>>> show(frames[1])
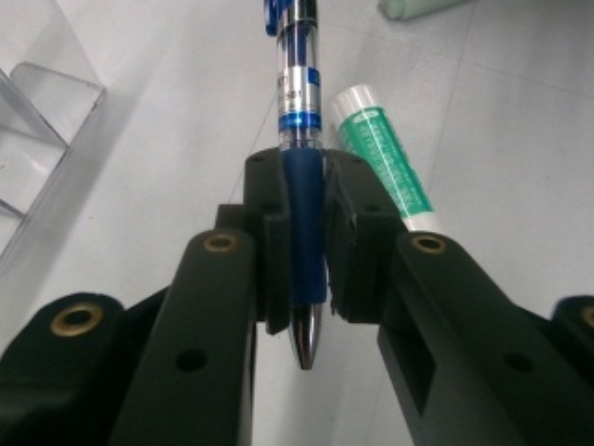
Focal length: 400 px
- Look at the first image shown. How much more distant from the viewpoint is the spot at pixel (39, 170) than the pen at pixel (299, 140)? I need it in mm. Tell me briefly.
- About 86 millimetres.
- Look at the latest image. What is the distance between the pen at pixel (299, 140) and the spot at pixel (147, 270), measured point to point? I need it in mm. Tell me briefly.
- They're about 111 millimetres apart.
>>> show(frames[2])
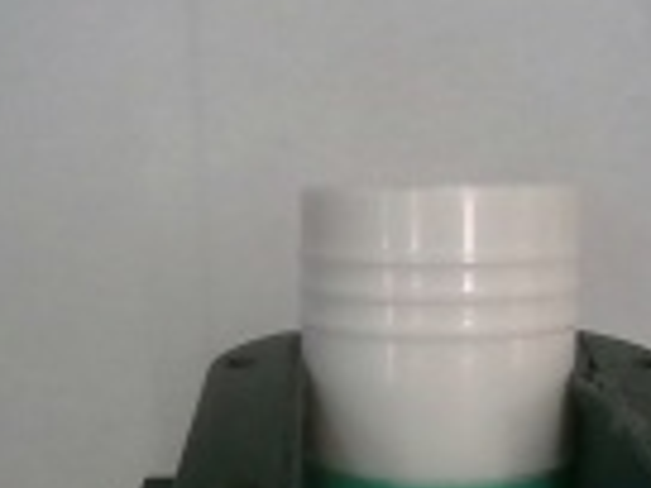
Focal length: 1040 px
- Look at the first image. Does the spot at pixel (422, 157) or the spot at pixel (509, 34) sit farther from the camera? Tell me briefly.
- The spot at pixel (509, 34) lies farther out.
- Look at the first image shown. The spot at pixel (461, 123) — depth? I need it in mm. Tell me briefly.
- Close to 219 millimetres.
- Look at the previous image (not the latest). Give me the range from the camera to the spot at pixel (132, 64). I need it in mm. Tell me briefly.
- About 221 millimetres from the camera.
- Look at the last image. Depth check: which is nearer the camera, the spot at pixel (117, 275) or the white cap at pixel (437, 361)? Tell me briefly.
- The white cap at pixel (437, 361) is nearer the lens.
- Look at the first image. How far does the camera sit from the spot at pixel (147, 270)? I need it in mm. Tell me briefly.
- Roughly 181 millimetres from the viewpoint.
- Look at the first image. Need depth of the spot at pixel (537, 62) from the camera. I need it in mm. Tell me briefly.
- Its depth is about 238 millimetres.
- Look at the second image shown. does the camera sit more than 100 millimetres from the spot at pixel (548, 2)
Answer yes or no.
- Yes.
